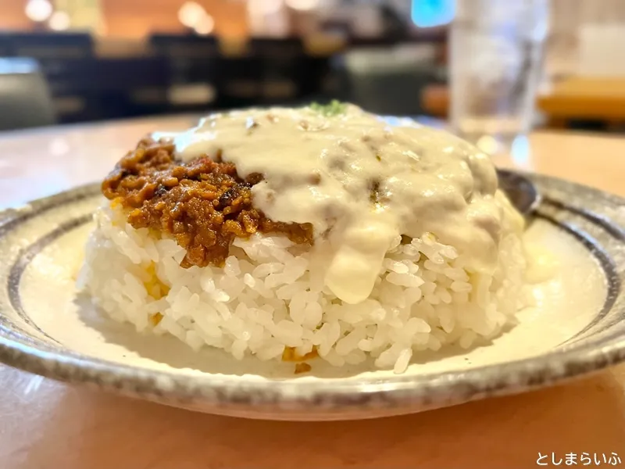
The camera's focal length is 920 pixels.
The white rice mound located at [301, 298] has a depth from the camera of 30 centimetres.
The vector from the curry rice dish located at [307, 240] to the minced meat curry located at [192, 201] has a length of 4 centimetres.
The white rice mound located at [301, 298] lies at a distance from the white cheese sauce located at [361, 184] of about 4 centimetres.
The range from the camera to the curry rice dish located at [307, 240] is 30 centimetres.
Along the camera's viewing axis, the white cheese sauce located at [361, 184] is 30 centimetres out.
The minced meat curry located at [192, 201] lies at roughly 31 centimetres from the camera.
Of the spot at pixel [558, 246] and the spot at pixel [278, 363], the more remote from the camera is the spot at pixel [558, 246].
